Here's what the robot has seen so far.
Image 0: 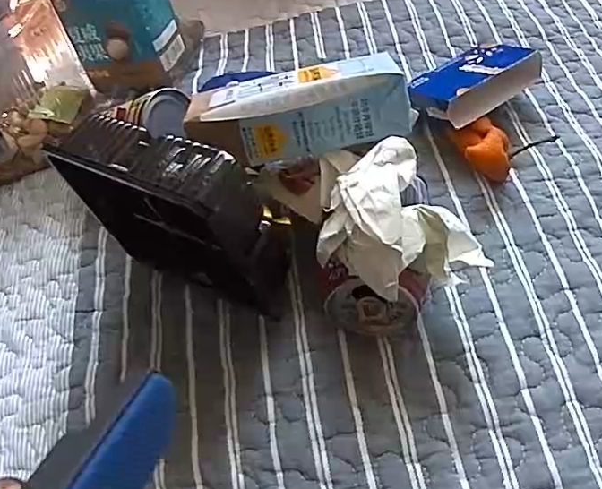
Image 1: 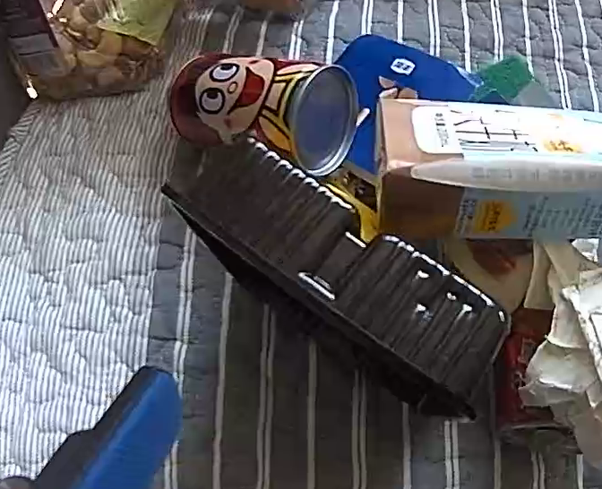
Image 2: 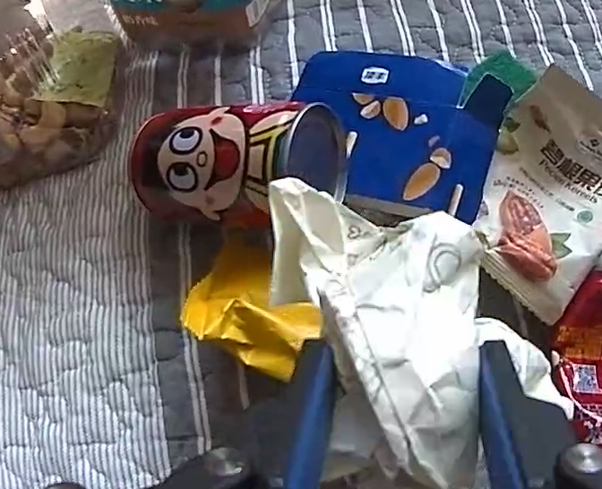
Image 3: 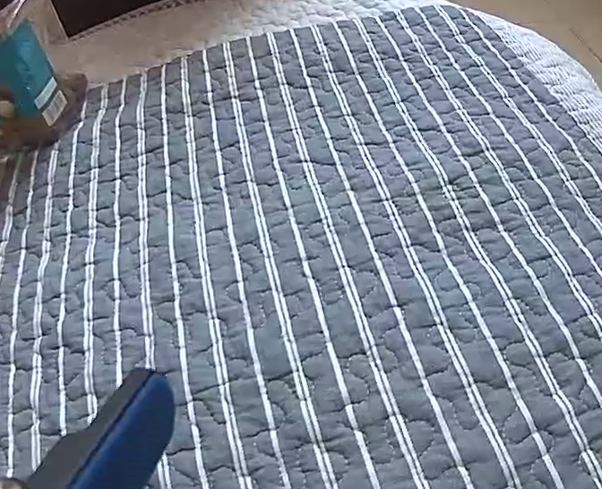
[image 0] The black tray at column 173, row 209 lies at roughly 22.9 centimetres from the camera.
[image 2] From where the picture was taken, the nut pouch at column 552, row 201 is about 22.2 centimetres away.
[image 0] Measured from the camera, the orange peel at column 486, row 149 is 31.6 centimetres away.
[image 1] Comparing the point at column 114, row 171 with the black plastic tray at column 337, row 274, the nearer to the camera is the black plastic tray at column 337, row 274.
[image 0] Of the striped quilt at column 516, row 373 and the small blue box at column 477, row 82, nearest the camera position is the striped quilt.
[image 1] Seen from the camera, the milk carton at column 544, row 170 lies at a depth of 18.6 centimetres.
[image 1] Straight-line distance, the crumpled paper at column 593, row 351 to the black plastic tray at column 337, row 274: 9.6 centimetres.
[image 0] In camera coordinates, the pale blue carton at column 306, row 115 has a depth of 28.2 centimetres.
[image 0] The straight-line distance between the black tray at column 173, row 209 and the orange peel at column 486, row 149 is 19.1 centimetres.
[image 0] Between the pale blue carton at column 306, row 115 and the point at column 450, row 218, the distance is 9.2 centimetres.
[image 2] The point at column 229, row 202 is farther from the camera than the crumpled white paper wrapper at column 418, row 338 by 10.2 centimetres.
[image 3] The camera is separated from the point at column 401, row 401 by 27.8 centimetres.
